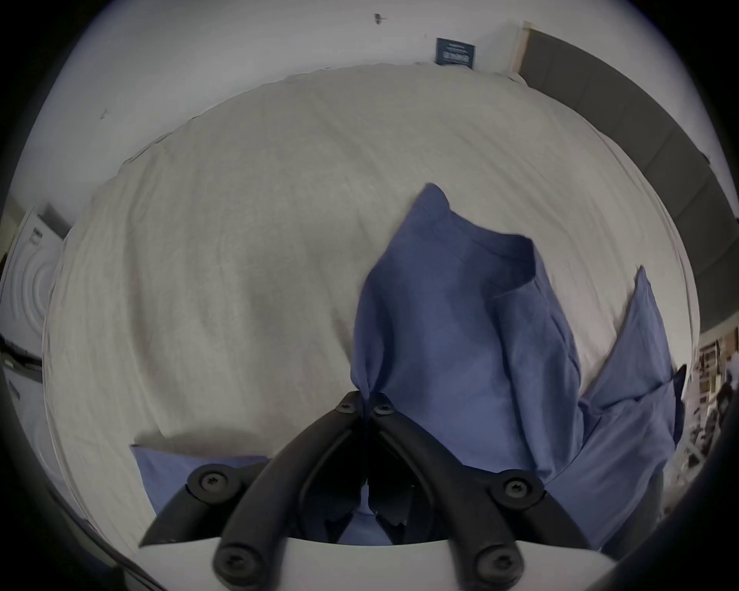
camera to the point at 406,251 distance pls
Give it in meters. About 0.134 m
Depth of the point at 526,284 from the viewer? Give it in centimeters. About 12.2 cm
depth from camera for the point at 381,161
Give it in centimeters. About 17.3 cm
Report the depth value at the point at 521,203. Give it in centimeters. About 15.8 cm
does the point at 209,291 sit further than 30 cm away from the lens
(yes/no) No
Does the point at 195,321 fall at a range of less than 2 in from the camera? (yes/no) No
